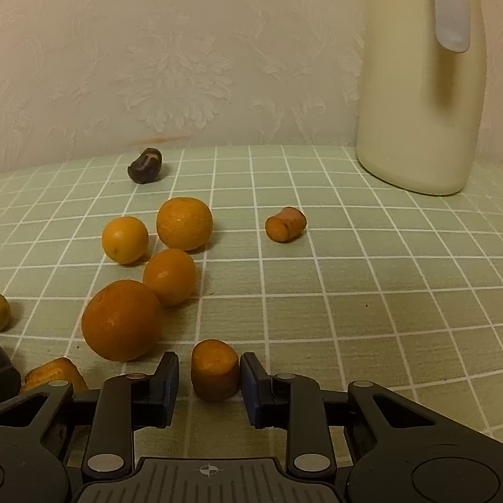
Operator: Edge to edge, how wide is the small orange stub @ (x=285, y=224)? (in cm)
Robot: Looks like 3.0cm.
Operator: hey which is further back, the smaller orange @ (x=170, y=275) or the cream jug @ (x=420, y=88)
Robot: The cream jug is farther.
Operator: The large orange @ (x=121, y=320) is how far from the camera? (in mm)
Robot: It's about 165mm away.
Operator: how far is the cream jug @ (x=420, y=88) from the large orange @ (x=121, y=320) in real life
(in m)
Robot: 0.296m
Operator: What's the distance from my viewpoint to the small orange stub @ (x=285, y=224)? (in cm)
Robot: That's 24.0cm.
